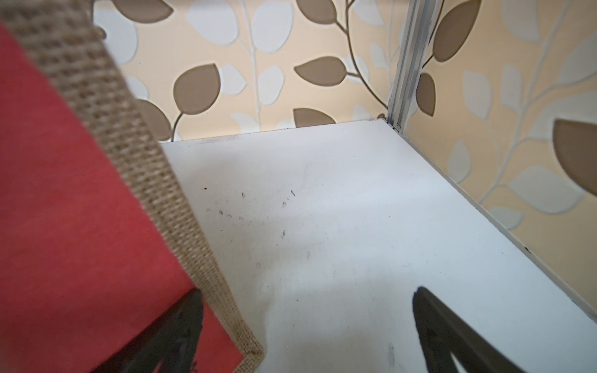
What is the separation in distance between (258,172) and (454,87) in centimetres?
35.2

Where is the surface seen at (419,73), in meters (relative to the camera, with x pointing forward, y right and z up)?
(0.421, 0.234, 0.206)

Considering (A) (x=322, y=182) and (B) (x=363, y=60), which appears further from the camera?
(B) (x=363, y=60)

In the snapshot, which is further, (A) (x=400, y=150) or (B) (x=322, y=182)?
(A) (x=400, y=150)

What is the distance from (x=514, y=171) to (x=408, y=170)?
0.125 meters

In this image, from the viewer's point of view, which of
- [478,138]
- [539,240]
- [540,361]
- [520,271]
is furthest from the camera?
[478,138]

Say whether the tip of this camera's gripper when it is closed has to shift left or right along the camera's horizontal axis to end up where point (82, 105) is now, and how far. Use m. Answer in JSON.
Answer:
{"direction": "left", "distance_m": 0.055}

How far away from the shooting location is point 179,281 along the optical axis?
85 millimetres

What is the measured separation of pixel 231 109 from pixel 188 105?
3.24 inches

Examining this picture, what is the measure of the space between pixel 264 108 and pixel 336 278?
1.178 feet

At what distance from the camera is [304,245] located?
9.12 inches

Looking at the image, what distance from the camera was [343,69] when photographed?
42.6cm

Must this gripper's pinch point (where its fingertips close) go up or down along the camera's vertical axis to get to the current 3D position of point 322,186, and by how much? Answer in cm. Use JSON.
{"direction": "up", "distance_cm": 4.6}

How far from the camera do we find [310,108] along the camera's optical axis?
0.461 meters

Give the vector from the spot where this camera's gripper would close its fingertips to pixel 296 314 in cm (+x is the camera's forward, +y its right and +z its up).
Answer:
(8.5, -0.7, -5.5)

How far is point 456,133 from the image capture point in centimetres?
35.7

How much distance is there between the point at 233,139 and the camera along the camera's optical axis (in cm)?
42.2

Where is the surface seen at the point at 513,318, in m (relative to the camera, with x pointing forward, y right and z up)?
(0.169, 0.171, -0.103)

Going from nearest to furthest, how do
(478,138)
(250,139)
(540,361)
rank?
(540,361) → (478,138) → (250,139)

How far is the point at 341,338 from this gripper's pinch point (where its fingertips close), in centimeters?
10.0

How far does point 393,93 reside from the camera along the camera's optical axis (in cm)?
46.3

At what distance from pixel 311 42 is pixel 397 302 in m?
0.406

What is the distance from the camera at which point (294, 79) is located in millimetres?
423

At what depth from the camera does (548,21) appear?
224 millimetres

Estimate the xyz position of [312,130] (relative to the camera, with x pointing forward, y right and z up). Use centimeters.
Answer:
(43.6, 1.9, 10.3)

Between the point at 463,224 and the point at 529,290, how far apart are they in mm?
74

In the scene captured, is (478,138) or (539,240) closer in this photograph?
(539,240)
